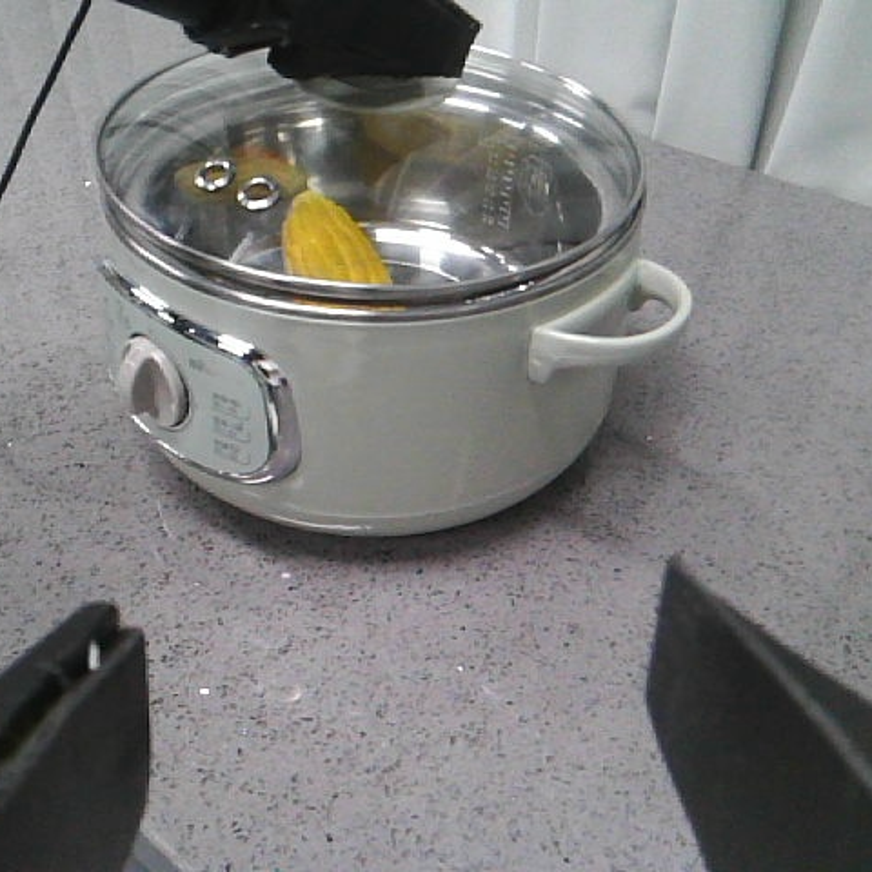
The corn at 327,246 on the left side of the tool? yes
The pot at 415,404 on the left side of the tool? no
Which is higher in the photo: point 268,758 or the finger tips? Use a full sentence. In the photo, the finger tips appear higher than point 268,758.
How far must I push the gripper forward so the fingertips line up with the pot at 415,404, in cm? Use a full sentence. The approach-axis offset between the TCP and the pot at 415,404 is 21.9 cm.
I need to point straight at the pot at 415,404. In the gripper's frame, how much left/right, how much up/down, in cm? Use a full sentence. The alignment correction needed for the pot at 415,404 in the tool frame is 1.0 cm right and 4.4 cm down.
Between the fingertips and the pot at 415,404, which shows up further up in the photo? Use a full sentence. In the photo, the pot at 415,404 appears further up.
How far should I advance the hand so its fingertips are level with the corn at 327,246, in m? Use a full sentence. Projected onto the approach axis, the distance from the fingertips to the corn at 327,246 comes to 0.335 m.
